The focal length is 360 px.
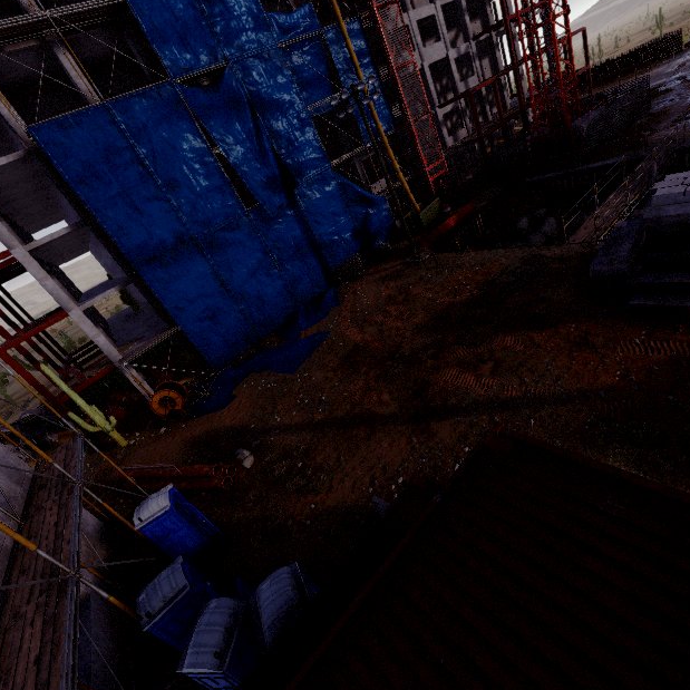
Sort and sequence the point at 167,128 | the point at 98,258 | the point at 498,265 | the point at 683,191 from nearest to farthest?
the point at 683,191 → the point at 498,265 → the point at 167,128 → the point at 98,258

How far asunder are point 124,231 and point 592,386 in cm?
2372

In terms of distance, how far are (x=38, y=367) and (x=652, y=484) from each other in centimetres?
3100

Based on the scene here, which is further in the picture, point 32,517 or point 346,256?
point 346,256

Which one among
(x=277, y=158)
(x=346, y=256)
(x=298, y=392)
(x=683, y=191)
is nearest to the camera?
(x=683, y=191)

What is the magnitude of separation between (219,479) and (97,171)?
1787 centimetres

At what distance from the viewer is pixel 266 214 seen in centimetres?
2517

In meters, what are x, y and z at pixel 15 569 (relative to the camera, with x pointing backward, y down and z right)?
(-8.25, 5.11, -7.52)

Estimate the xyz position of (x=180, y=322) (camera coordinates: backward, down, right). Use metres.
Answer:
(-22.98, -1.41, -10.59)

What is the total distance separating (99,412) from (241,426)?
32.8 ft

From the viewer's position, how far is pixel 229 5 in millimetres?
21851

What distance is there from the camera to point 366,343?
19.0 m

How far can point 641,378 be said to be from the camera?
10152 millimetres

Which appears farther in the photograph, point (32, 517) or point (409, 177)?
point (409, 177)

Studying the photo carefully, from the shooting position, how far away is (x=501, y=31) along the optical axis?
134ft

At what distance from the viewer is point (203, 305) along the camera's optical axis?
23.6m

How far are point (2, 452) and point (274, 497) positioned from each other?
9.23 m

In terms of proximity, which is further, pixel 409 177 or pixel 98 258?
pixel 98 258

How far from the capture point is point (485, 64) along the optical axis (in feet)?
145

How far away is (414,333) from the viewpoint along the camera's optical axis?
17883mm

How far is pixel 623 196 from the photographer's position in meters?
19.7

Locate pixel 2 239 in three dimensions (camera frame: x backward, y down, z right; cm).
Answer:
(-1903, -559, -1811)

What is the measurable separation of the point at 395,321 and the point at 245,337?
1159 cm
